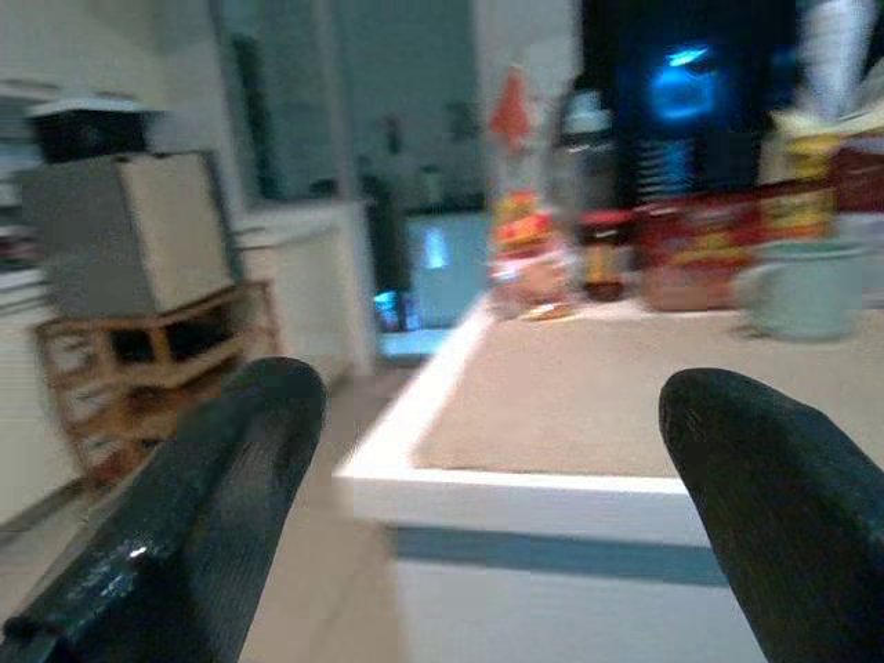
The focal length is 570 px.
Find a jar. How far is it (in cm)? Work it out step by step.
Position in the image: (605, 228)
Edges: (607, 210), (607, 300)
Size in the image = 300 - 210 = 90 px
Real size ≈ 11.3 cm
Distance from the camera = focal length × real size / size in the image = 570 × 11.3 / 90 = 71.6 cm
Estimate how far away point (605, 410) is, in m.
0.437
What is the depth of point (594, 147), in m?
0.755
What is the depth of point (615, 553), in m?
0.346
